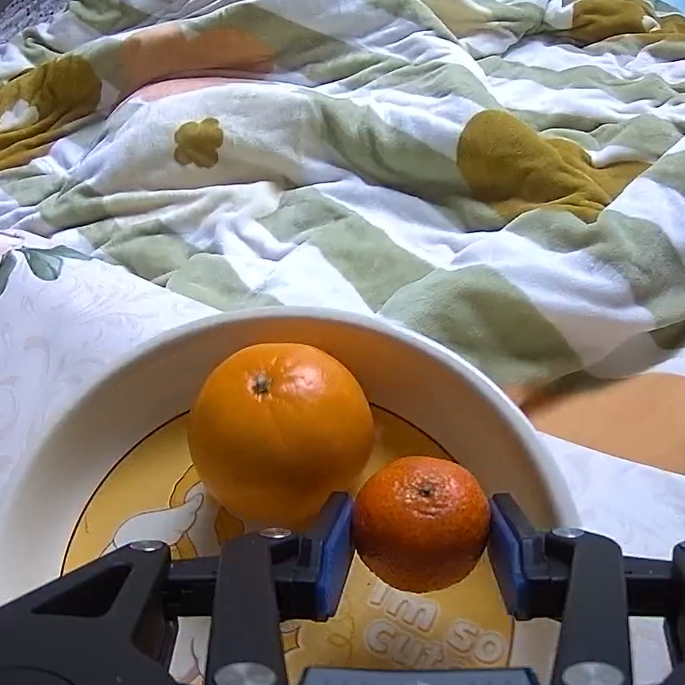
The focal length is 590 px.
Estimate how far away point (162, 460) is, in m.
0.204
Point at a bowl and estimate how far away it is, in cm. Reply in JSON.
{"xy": [13, 507], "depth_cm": 16.8}
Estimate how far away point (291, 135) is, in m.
0.579
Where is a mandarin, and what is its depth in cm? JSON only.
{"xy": [421, 520], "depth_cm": 12.4}
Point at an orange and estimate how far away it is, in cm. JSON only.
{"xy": [282, 431], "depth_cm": 16.2}
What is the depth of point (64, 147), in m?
0.698
